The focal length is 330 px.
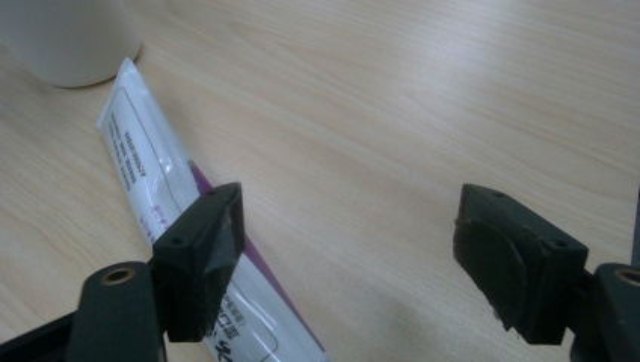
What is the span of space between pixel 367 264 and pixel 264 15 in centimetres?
20.8

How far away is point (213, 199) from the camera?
0.087 meters

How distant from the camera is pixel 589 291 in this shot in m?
0.062

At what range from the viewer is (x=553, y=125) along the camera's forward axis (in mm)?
187

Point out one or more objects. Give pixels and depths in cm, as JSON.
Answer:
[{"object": "tube", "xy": [147, 171], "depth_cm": 13.6}]

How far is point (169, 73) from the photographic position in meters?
0.219

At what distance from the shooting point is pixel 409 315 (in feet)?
0.438

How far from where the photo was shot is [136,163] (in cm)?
13.9

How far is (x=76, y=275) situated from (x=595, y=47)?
0.337 meters

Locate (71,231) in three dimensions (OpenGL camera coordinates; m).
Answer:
(-0.119, -0.024, -0.156)

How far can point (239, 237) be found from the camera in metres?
0.095

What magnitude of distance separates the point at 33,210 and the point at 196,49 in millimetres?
141

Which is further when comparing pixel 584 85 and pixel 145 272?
pixel 584 85

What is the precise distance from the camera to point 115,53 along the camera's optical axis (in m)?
0.200

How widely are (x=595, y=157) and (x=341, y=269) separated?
0.494 ft

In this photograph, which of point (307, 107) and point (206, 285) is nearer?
point (206, 285)

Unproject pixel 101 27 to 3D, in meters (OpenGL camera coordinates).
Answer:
(-0.125, 0.088, -0.187)
